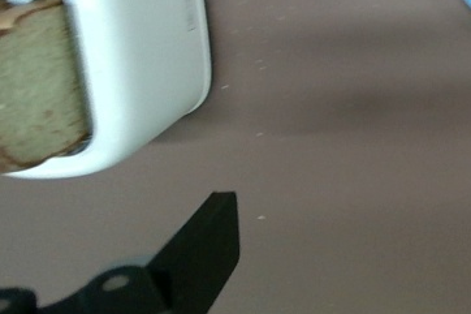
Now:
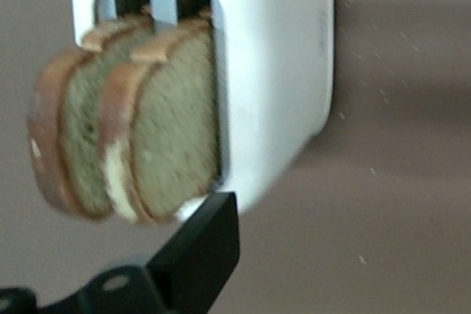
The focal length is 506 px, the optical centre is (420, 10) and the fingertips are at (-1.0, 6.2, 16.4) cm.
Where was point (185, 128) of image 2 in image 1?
[44, 89]
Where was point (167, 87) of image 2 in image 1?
[18, 52]
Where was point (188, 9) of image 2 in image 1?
out of view
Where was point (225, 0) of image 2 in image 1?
out of view
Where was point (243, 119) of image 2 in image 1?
[105, 84]
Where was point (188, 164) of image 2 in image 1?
[51, 122]
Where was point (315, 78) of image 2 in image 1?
[185, 50]
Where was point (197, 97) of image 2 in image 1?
[54, 62]
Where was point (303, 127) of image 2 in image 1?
[174, 92]
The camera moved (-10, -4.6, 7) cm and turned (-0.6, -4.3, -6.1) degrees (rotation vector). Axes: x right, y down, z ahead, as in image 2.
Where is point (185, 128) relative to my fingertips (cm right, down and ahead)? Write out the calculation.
In image 1: (44, 89)
Lens distortion: small
Without the rotation = (44, 89) rotated by (0.6, 4.3, 6.1) degrees = (95, 43)
Shift in x = 95 − 185 = -90 px
Pixels from centre = 95 − 420 = -325 px
Depth = (focal length × move right − pixels from centre × move ahead) / shift = (506 × (-10) − (-325) × 7) / (-90) = (-5060 − (-2275)) / (-90) = -2785 / (-90) = 30.9 cm
Right of the camera ≈ -14.5 cm
Down from the camera ≈ 7.3 cm
Offset = (right, down, depth) − fingertips = (-14.5, 7.3, 30.9) − (-1.0, 6.2, 16.4) = (-13.5, 1.1, 14.5) cm
Would closing now pinch that exact spot? no
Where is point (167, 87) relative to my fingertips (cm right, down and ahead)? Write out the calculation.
In image 1: (18, 52)
Lens distortion: small
Without the rotation = (18, 52) rotated by (0.6, 4.3, 6.1) degrees = (75, 6)
Shift in x = 75 − 167 = -92 px
Pixels from centre = 75 − 420 = -345 px
Depth = (focal length × move right − pixels from centre × move ahead) / shift = (506 × (-10) − (-345) × 7) / (-92) = (-5060 − (-2415)) / (-92) = -2645 / (-92) = 28.8 cm
Right of the camera ≈ -14.6 cm
Down from the camera ≈ 4.4 cm
Offset = (right, down, depth) − fingertips = (-14.6, 4.4, 28.8) − (-1.0, 6.2, 16.4) = (-13.6, -1.8, 12.4) cm
Would closing now pinch that exact spot? no
